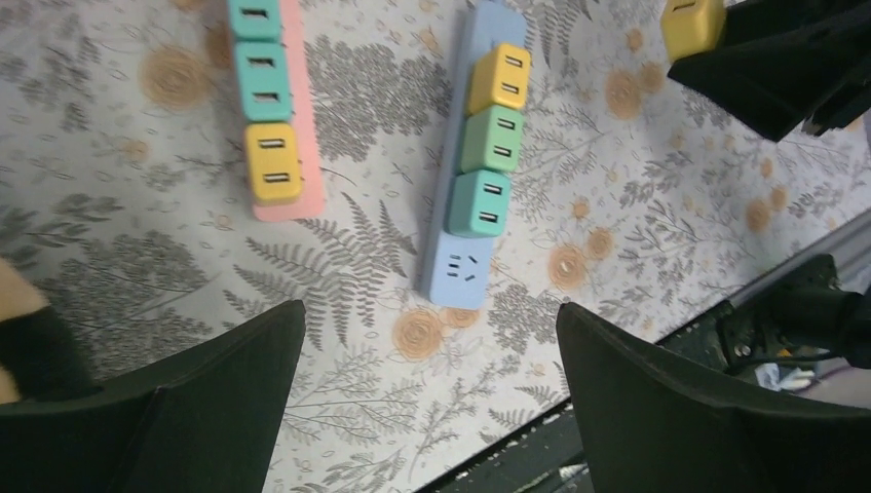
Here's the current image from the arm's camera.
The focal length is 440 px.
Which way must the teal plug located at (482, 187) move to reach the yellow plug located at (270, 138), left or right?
left
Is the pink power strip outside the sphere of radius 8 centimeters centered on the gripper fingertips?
yep
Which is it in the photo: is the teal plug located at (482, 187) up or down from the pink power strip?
down
